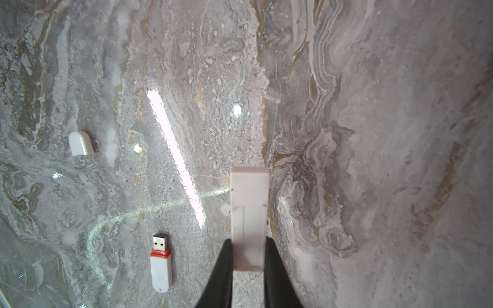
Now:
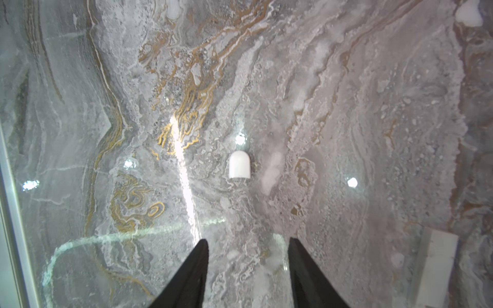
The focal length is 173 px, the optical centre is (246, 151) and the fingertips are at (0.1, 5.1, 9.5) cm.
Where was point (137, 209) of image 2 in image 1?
[23, 190]
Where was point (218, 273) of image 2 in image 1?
[94, 233]
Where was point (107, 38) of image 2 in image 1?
out of view
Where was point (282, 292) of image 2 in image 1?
[144, 243]
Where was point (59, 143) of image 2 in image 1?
out of view
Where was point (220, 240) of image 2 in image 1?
[89, 207]
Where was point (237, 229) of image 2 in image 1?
[98, 198]
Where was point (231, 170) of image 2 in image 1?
[72, 148]
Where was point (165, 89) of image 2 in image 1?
[8, 83]
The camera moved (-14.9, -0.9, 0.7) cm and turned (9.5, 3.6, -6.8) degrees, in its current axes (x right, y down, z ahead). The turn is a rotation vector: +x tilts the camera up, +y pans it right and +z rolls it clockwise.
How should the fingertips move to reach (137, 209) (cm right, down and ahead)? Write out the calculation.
Same point in image 1: (23, 190)
Lens distortion: small
With the camera's turn undone = (23, 190) rotated by (-9.5, -3.6, 6.8) degrees = (-25, 195)
Parallax in x = -25 - 137 = -162 px
Pixels from centre = -25 - 246 = -271 px
Depth = (focal length × move right - pixels from centre × move ahead) / parallax = (173 × (-14.9) - (-271) × 0.7) / (-162) = (-2577.7 - (-189.7)) / (-162) = -2388 / (-162) = 14.7 cm
Right of the camera ≈ -9.2 cm
Down from the camera ≈ 4.6 cm
From the fingertips = (right, down, depth) - fingertips = (-9.2, 4.6, 14.7) - (0.1, 5.1, 9.5) = (-9.3, -0.5, 5.2) cm
Would the fingertips close on that exact spot? no
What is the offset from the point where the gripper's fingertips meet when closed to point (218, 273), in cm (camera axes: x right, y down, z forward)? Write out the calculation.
Same point in image 1: (94, 233)
Lens distortion: small
With the camera's turn undone = (94, 233) rotated by (-9.5, -3.6, 6.8) degrees = (45, 255)
Parallax in x = 45 - 218 = -173 px
Pixels from centre = 45 - 246 = -201 px
Depth = (focal length × move right - pixels from centre × move ahead) / parallax = (173 × (-14.9) - (-201) × 0.7) / (-173) = (-2577.7 - (-140.7)) / (-173) = -2437 / (-173) = 14.1 cm
Right of the camera ≈ -2.3 cm
Down from the camera ≈ 9.3 cm
From the fingertips = (right, down, depth) - fingertips = (-2.3, 9.3, 14.1) - (0.1, 5.1, 9.5) = (-2.4, 4.2, 4.6) cm
Would the fingertips close on that exact spot? no
